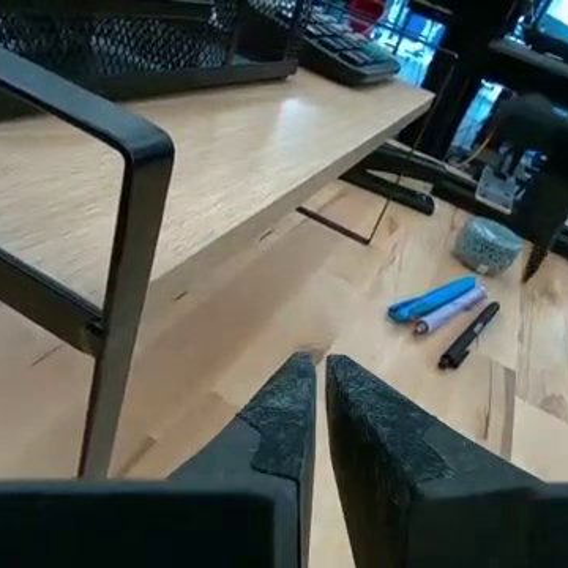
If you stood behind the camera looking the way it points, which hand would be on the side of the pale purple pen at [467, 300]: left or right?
Right
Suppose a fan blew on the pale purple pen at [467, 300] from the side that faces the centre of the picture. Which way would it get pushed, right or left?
Right
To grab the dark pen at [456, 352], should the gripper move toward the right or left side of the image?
Right
